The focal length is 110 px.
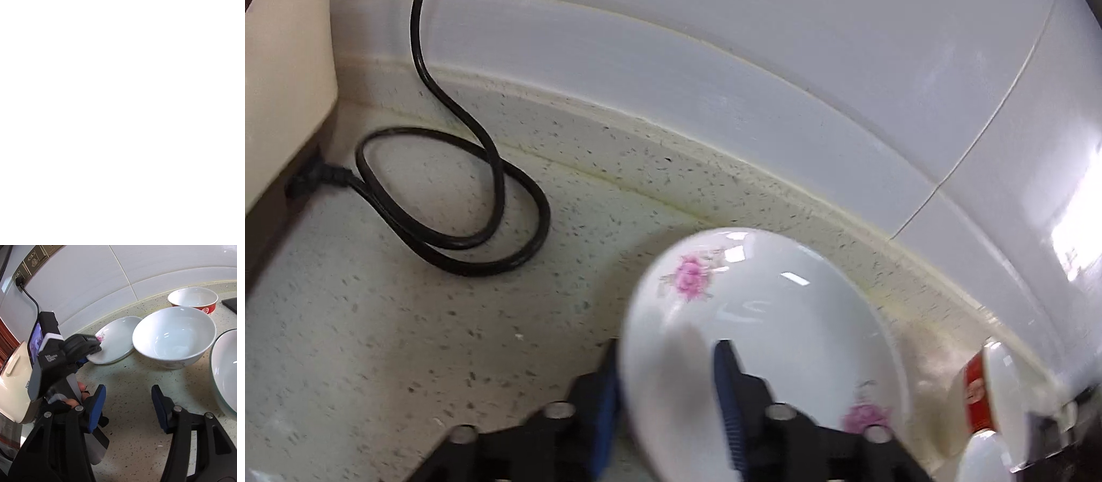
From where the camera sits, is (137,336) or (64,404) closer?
(64,404)

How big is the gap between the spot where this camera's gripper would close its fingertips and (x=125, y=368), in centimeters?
7.7

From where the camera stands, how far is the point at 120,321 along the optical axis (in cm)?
28.1

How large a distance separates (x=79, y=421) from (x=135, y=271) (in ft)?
1.04

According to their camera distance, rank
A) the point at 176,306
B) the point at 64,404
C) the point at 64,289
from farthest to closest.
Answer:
the point at 64,289 > the point at 176,306 > the point at 64,404

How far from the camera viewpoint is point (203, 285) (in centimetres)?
19.7

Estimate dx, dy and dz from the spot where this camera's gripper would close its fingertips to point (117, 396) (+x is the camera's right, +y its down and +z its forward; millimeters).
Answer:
(-15, 22, 45)

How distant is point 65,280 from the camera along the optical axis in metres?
0.23

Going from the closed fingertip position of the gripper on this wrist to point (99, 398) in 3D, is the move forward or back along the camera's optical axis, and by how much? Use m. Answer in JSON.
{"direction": "back", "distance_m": 0.036}

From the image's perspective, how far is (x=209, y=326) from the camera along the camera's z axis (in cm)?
10.1

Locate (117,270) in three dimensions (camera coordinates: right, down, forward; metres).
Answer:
(-0.008, -0.236, 0.213)

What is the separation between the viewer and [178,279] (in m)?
0.21

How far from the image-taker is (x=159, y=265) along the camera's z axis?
7.55 inches

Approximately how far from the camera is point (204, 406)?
100mm

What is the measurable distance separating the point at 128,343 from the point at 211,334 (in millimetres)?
174

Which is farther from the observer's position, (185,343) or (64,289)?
(64,289)

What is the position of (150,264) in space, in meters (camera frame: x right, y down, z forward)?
(0.075, -0.253, 0.193)

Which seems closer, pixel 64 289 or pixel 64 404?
pixel 64 404

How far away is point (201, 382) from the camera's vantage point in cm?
11.9

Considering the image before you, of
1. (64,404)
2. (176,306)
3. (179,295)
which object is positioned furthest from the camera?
(179,295)

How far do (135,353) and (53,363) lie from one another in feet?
0.52

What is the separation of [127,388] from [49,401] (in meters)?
0.12

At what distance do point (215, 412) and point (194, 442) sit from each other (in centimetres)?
4.4

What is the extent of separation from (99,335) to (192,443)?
30.3 cm

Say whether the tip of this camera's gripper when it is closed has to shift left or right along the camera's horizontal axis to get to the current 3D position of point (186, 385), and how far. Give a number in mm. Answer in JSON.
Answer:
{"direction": "right", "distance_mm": 78}

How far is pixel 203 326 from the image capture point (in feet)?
0.37

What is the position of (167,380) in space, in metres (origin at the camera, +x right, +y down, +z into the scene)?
(0.070, 0.024, 0.150)
